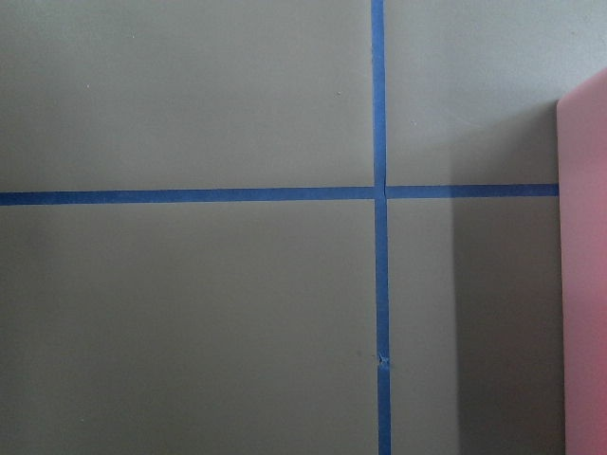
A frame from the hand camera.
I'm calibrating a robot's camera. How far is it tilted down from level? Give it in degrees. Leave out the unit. 89
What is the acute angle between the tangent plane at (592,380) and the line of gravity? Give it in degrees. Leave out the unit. 6
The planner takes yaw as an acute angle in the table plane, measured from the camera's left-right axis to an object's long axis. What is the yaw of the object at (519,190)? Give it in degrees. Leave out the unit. 0
